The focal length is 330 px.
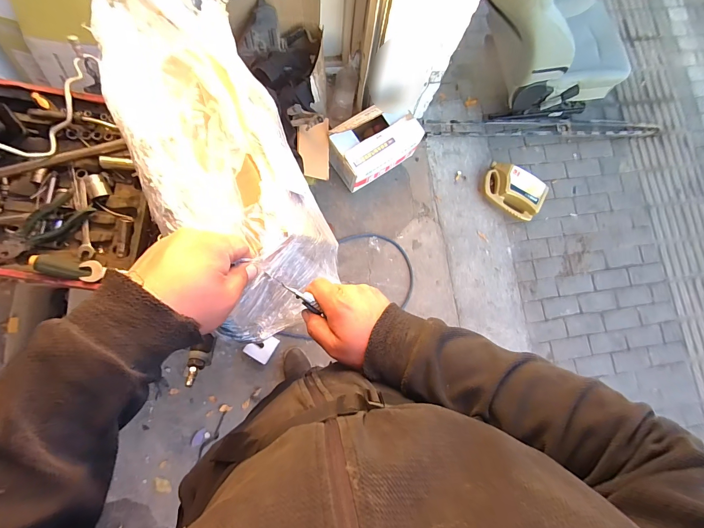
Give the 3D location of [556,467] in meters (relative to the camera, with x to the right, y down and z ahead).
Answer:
(0.154, 0.154, 0.248)

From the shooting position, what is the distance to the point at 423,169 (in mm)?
1547

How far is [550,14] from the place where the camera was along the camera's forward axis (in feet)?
4.12

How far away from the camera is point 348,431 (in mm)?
264

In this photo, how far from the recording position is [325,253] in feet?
1.69

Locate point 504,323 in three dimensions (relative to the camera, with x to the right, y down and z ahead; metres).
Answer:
(0.718, 0.281, 1.552)

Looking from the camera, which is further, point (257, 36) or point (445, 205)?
point (445, 205)

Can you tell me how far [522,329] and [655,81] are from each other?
155.8cm

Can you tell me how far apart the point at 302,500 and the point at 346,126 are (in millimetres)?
1269

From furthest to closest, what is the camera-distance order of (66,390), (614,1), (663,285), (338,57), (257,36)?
(614,1), (663,285), (338,57), (257,36), (66,390)

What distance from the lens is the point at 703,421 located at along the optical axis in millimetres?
1598

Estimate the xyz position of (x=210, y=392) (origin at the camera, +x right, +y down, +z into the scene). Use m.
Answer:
(-0.573, 0.521, 1.332)

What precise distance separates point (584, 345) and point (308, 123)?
5.342ft

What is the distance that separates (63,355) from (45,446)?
0.203ft

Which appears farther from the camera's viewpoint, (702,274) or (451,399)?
(702,274)

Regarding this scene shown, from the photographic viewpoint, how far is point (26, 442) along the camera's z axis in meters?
0.20

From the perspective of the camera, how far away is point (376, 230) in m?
1.50

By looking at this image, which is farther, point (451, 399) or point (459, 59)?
point (459, 59)

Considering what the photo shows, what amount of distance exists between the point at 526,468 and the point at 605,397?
13.8 cm

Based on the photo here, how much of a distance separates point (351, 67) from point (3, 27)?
1.20 metres

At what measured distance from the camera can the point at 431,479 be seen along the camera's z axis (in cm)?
24.0

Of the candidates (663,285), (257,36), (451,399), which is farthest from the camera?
(663,285)

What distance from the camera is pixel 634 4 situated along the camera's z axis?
1855mm
